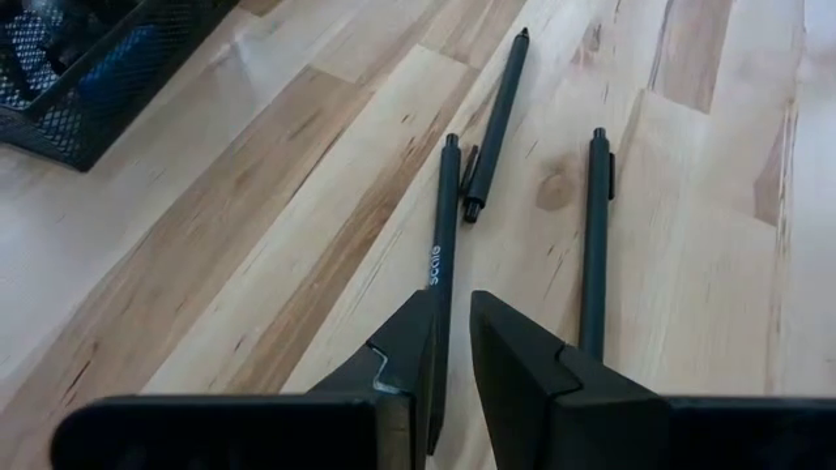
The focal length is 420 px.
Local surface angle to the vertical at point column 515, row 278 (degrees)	90
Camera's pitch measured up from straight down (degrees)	29
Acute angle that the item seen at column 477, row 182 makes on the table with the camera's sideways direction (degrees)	72
